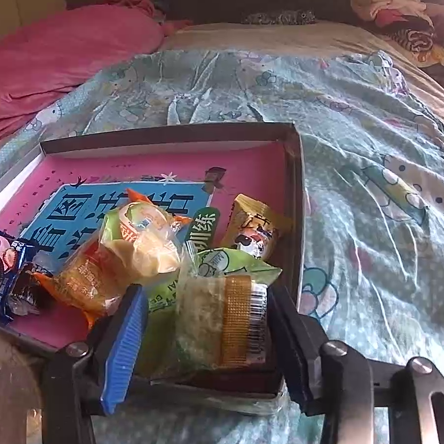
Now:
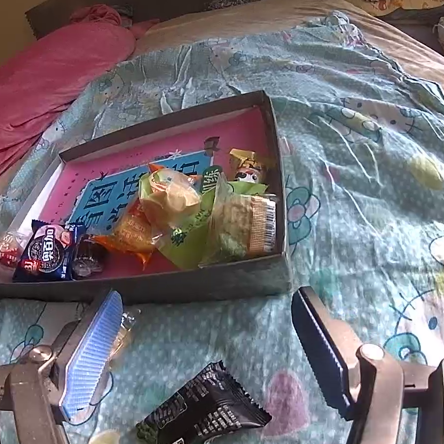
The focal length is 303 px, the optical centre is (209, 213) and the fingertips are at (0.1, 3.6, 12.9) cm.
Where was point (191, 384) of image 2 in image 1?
out of view
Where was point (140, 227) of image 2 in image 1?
[94, 279]
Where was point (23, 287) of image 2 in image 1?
out of view
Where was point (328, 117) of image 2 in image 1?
[365, 176]
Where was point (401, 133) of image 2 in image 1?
out of view
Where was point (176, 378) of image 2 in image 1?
out of view
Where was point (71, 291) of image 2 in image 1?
out of view
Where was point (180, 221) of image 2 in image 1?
[147, 287]
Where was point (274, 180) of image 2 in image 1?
[284, 252]
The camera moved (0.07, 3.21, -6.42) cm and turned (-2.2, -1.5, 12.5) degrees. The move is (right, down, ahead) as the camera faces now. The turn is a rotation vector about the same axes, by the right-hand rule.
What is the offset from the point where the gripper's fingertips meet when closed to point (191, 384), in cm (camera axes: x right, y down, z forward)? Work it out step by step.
In image 1: out of view, so can't triangulate
Estimated depth ≈ 15.0 cm
Right of the camera ≈ -1.0 cm
Down from the camera ≈ 9.6 cm
From the fingertips = (right, down, depth) - fingertips = (-1.0, 9.6, 15.0) - (0.1, 3.6, 12.9) = (-1.1, 6.0, 2.1) cm
Between the fingers? no
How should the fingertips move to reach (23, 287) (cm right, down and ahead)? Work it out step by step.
In image 1: out of view, so can't triangulate
Estimated depth ≈ 22.0 cm
Right of the camera ≈ -16.1 cm
Down from the camera ≈ 6.4 cm
From the fingertips = (right, down, depth) - fingertips = (-16.1, 6.4, 22.0) - (0.1, 3.6, 12.9) = (-16.2, 2.8, 9.1) cm
Between the fingers? no
